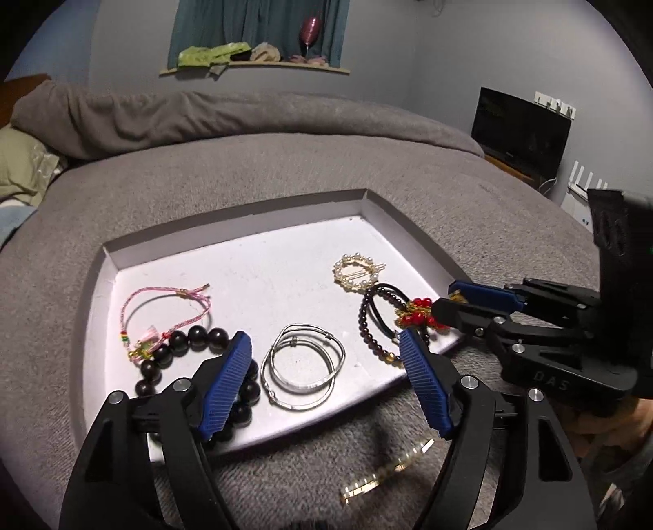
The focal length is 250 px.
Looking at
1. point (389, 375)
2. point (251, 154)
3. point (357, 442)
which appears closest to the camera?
point (357, 442)

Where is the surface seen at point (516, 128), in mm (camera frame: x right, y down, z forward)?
(1202, -894, 1059)

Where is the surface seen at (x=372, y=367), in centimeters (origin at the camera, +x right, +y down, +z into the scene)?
(3.0, 6.4, 15.6)

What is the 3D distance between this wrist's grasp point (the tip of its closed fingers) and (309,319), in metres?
0.051

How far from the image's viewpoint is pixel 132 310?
0.157m

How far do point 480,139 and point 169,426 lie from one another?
1.966 metres

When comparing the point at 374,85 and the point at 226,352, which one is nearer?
the point at 226,352

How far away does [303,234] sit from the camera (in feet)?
0.821

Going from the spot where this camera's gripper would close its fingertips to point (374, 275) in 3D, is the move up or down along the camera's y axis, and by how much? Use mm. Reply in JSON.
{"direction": "up", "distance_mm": 30}

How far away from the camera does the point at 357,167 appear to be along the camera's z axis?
1.492ft

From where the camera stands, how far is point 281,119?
0.608 metres

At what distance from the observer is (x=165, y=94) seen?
49.3 centimetres

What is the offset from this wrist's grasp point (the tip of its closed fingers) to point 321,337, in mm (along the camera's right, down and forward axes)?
(-3, 12, 38)

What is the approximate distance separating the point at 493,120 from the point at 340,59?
4.533ft

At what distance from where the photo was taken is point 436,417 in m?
0.066

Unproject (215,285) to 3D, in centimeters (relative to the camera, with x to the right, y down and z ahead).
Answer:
(-9.0, 1.3, 19.0)

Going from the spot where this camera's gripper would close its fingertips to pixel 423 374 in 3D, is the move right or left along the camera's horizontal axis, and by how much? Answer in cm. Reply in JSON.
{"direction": "right", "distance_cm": 3.7}

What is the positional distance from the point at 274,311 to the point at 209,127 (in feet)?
2.026

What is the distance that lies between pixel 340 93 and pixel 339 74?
19.5 cm

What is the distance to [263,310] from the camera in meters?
0.179

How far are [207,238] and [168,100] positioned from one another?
0.641 metres

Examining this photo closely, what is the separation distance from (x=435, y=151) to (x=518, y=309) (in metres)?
0.726

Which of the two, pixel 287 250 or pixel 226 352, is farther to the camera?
pixel 287 250

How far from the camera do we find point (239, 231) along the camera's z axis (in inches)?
9.09

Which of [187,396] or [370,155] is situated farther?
[370,155]

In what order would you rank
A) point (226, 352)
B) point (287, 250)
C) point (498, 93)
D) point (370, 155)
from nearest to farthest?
point (226, 352), point (287, 250), point (370, 155), point (498, 93)

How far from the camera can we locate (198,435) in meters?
0.056
